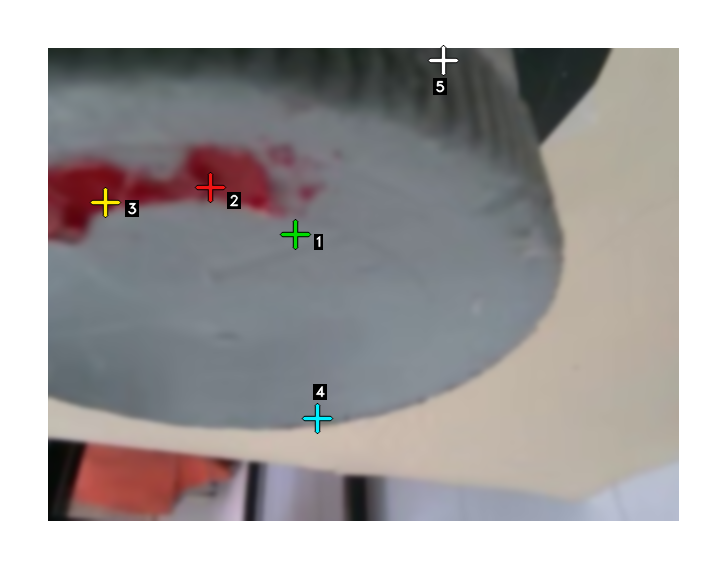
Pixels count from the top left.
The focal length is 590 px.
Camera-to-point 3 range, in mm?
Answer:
50mm.
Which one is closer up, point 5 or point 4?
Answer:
Point 5.
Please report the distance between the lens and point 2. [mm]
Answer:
50mm.
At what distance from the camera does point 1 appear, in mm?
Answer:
54mm.
